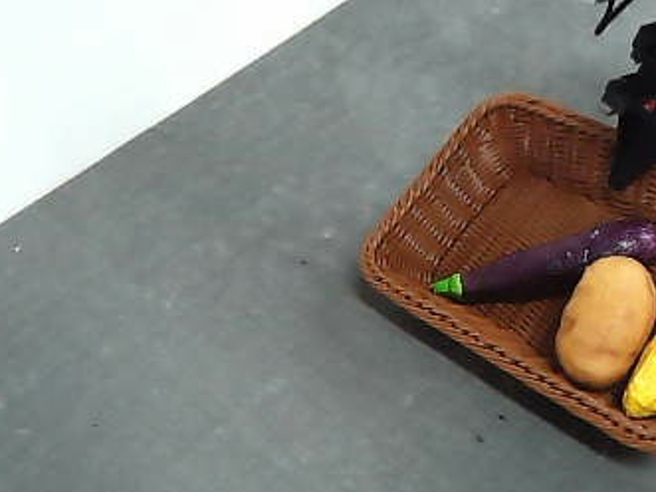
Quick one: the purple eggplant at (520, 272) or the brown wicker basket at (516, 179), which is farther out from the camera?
the brown wicker basket

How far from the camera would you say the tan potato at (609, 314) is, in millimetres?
about 589mm

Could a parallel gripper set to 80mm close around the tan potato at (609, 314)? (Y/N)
Y

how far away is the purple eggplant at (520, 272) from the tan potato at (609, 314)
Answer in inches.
about 3.5in

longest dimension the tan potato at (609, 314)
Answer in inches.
about 3.7in

